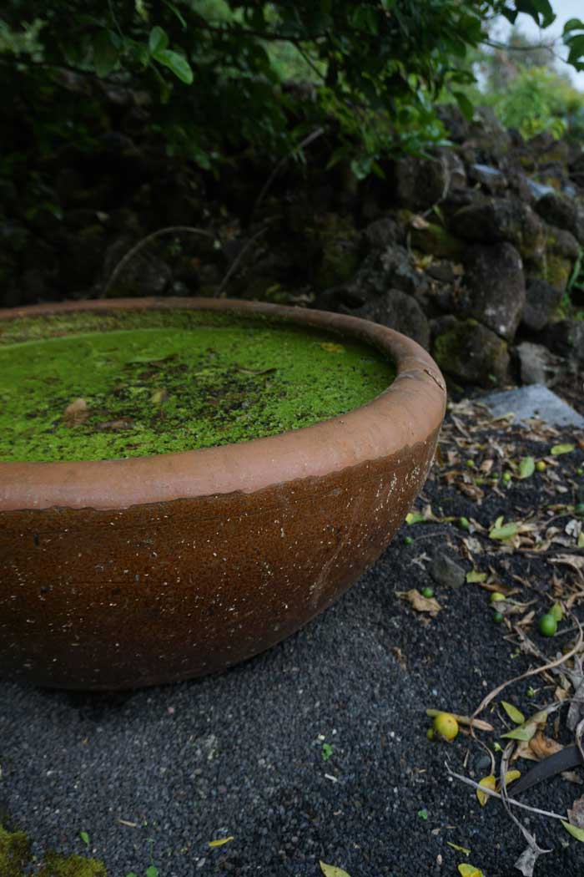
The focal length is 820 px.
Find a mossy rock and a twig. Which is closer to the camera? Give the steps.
Mossy rock: pixel (472, 353), depth ~ 209.6 cm
Twig: pixel (499, 796), depth ~ 119.1 cm
Comparison: 119.1 < 209.6
Closer to the camera: twig
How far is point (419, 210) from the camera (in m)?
2.244
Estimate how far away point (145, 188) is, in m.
2.472
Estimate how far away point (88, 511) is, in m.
0.987
